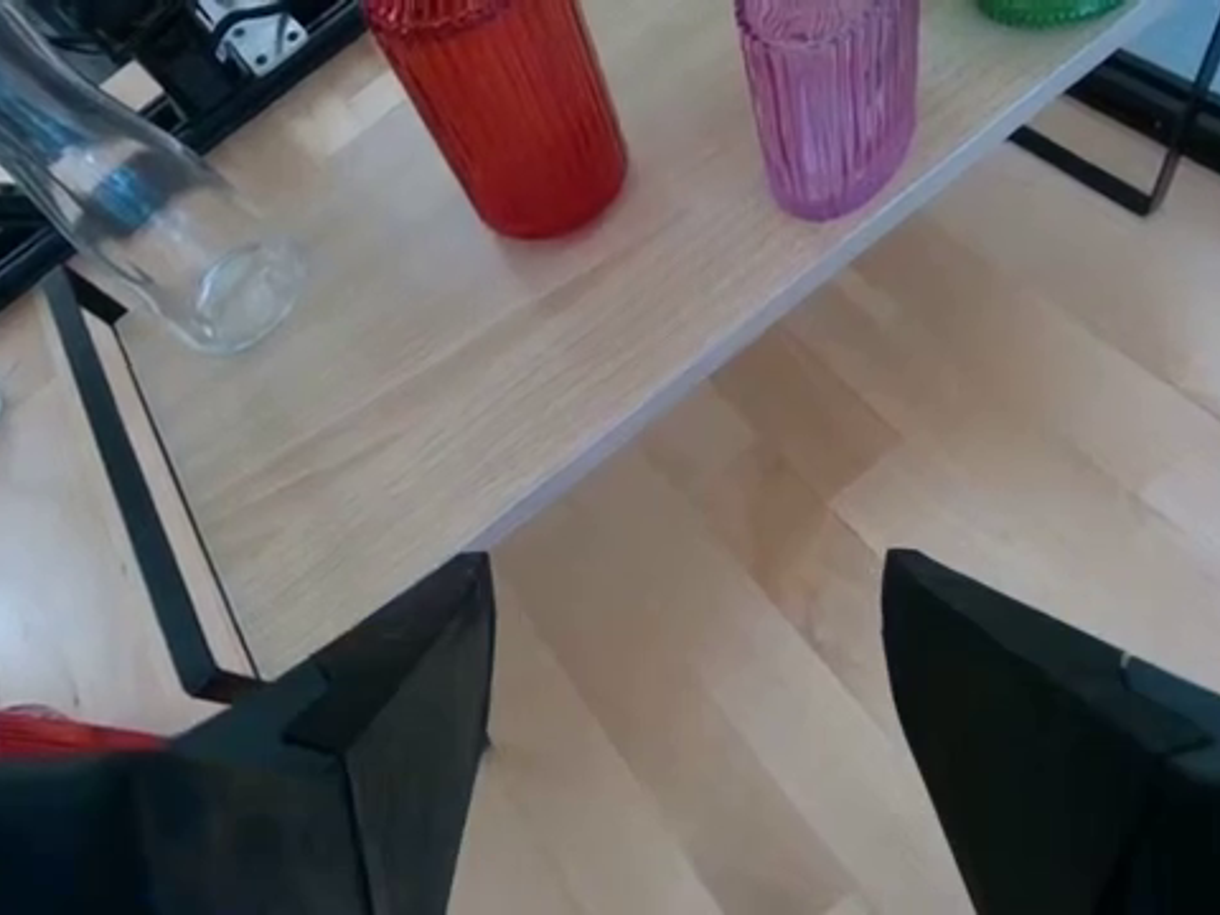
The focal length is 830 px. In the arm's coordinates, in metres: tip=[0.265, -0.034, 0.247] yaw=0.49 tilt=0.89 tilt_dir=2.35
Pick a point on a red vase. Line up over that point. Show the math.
Red vase: pixel (491, 59)
Spot straight below the gripper: (837, 782)
Error right in the picture: about -0.056 m
Error up in the picture: about 0.173 m
Picture right, in the arm's axes = (cos(yaw), sin(yaw)) = (cos(0.49), sin(0.49)) = (0.882, 0.471)
Picture up, in the arm's axes = (-sin(yaw), cos(yaw)) = (-0.471, 0.882)
Move = error right * picture right + error up * picture up = -0.056 * (0.882, 0.471) + 0.173 * (-0.471, 0.882) = (-0.131, 0.126) m
New position = tip + move = (0.265, -0.034) + (-0.131, 0.126) = (0.134, 0.092) m
Distance to move = sqrt((-0.131)^2 + 0.126^2) = 0.182 m
Already lined up (within 0.02 m)? 0.182 >= 0.02, so no
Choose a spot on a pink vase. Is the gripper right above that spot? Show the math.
Pink vase: pixel (832, 49)
Spot straight below the gripper: (837, 782)
Error right in the picture: about 0.034 m
Error up in the picture: about 0.154 m
Picture right, in the arm's axes = (cos(yaw), sin(yaw)) = (cos(0.49), sin(0.49)) = (0.882, 0.471)
Picture up, in the arm's axes = (-sin(yaw), cos(yaw)) = (-0.471, 0.882)
Move = error right * picture right + error up * picture up = 0.034 * (0.882, 0.471) + 0.154 * (-0.471, 0.882) = (-0.043, 0.152) m
New position = tip + move = (0.265, -0.034) + (-0.043, 0.152) = (0.222, 0.118) m
Distance to move = sqrt((-0.043)^2 + 0.152^2) = 0.158 m
Lined up (within 0.02 m)? 0.158 >= 0.02, so no
